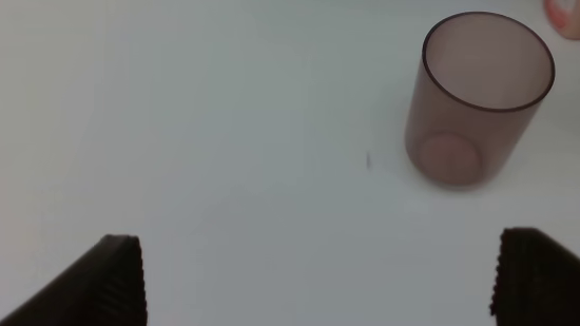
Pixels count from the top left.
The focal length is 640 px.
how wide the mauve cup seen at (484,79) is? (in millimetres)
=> 65 mm
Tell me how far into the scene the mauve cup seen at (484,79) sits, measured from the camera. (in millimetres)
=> 377 mm
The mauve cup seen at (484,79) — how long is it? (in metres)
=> 0.106 m
